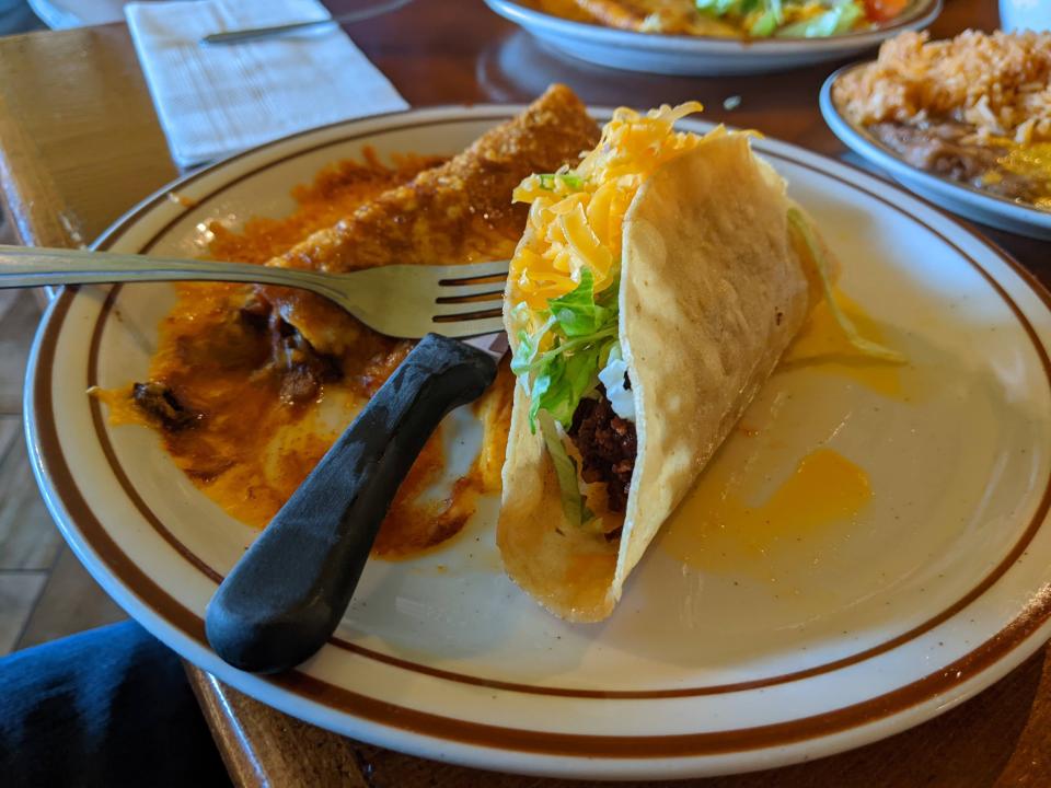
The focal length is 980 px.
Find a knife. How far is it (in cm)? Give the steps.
Pixel: (339, 512)
Edge pixels: (231, 663), (500, 332)
Size in pixels = sqrt((500 - 231)^2 + (663 - 332)^2) = 427 px
Real size: about 9.4 cm
Depth = focal length * real size / size in pixels = 980 * 9.4 / 427 = 21.6 cm
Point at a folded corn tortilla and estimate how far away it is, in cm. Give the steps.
Pixel: (674, 364)
Edge pixels: (546, 607), (763, 161)
Size in pixels = sqrt((763 - 546)^2 + (607 - 161)^2) = 496 px
Real size: about 13.3 cm
Depth = focal length * real size / size in pixels = 980 * 13.3 / 496 = 26.3 cm
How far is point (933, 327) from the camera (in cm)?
31.7
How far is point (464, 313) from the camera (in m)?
0.317
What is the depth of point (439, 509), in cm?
26.8
